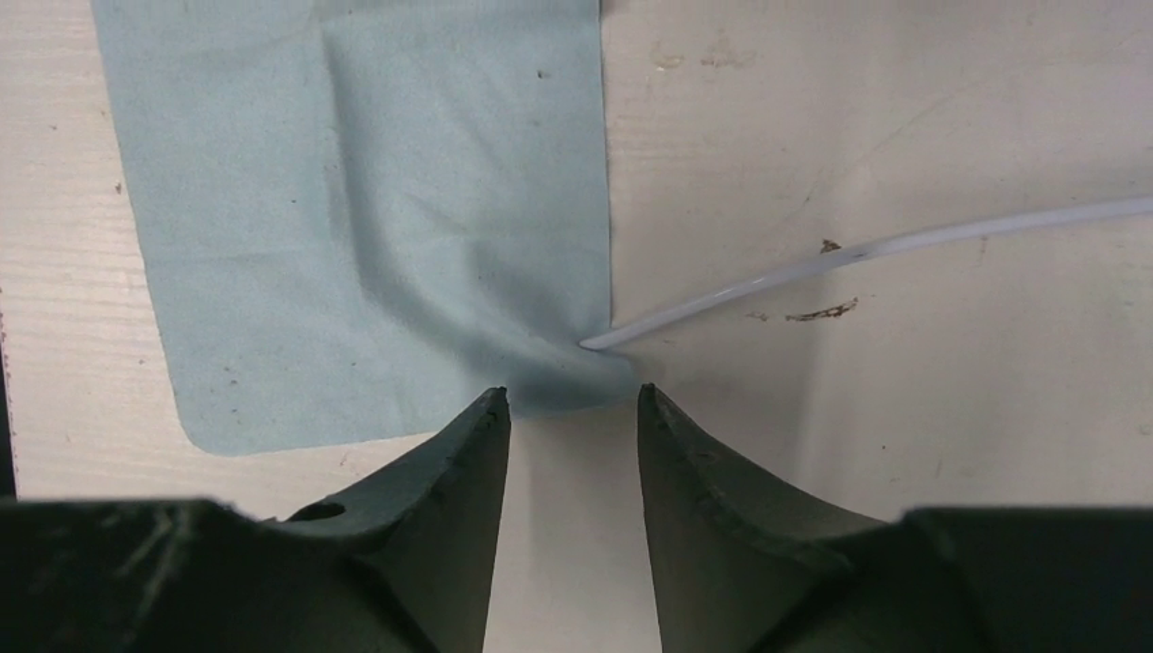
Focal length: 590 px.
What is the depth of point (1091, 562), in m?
0.03
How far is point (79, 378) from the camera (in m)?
0.17
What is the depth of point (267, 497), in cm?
17.0
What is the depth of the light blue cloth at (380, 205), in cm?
16.3
